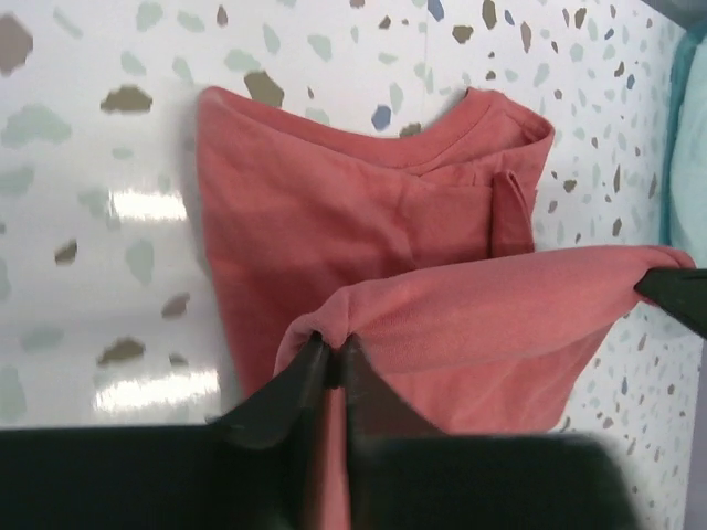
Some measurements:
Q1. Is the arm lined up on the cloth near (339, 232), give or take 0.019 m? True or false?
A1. False.

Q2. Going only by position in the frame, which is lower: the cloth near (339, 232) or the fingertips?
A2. The fingertips.

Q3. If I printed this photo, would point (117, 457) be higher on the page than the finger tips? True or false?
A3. False.

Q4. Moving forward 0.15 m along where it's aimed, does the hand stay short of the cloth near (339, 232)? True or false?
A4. False.

